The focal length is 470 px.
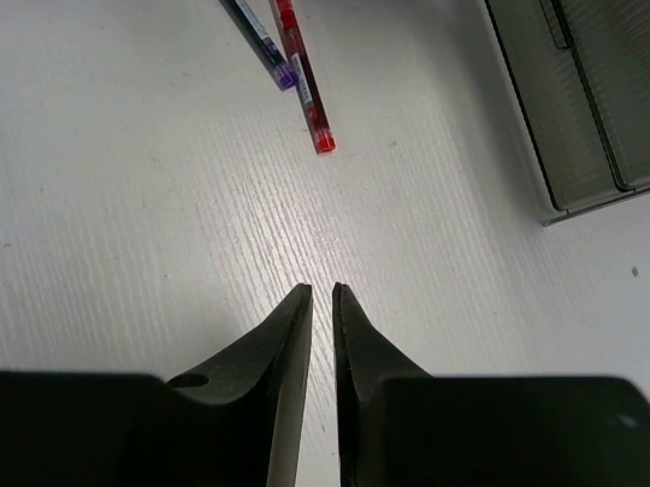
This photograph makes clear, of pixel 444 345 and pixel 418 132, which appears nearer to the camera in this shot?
pixel 444 345

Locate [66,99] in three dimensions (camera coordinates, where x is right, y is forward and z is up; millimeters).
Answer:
(-130, 240, 73)

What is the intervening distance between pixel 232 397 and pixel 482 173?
261 millimetres

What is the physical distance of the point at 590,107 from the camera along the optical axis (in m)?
0.26

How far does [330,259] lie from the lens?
0.845 feet

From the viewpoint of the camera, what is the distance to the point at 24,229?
8.86 inches

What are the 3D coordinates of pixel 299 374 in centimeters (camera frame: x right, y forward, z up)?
(-0.6, 11.9, -3.3)

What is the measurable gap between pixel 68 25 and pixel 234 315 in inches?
6.82

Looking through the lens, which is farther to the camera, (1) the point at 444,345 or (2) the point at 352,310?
(1) the point at 444,345

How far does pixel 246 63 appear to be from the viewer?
0.875 feet

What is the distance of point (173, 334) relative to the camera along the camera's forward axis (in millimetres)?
232

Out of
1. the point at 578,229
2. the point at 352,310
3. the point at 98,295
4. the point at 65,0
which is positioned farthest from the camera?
the point at 578,229

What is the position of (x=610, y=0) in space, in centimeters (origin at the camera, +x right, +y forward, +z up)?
(14.4, 23.0, 12.2)

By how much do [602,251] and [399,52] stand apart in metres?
0.19

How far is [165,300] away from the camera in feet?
0.77

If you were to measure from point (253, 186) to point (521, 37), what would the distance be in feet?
0.63

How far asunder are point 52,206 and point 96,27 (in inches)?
3.90

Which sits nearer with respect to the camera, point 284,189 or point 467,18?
point 284,189

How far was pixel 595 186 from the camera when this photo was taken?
0.878 ft

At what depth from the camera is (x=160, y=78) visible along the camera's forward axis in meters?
0.25

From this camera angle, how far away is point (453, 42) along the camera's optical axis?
0.998 feet

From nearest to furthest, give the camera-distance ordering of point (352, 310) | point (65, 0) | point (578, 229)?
1. point (352, 310)
2. point (65, 0)
3. point (578, 229)

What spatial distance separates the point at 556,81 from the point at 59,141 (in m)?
0.28
